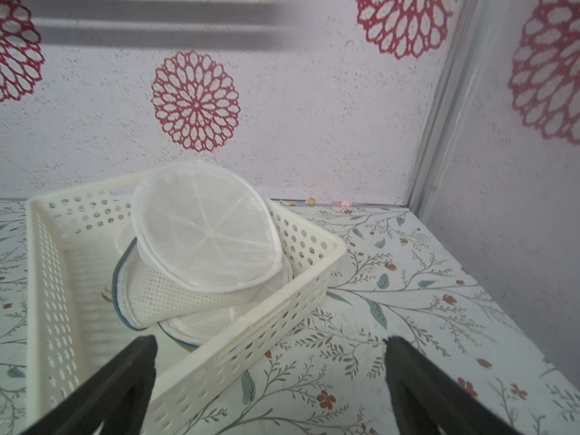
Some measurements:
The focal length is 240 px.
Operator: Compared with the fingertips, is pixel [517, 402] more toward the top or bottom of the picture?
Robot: Pixel [517, 402] is closer to the bottom edge than the fingertips.
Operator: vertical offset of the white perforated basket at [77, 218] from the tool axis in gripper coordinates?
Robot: It's 83 millimetres down.
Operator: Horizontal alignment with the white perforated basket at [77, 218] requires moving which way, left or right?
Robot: Easy: left.
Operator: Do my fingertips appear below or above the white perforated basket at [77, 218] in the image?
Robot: In the image, the fingertips are below the white perforated basket at [77, 218].
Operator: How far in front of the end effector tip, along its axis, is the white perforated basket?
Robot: The white perforated basket: 260 millimetres.
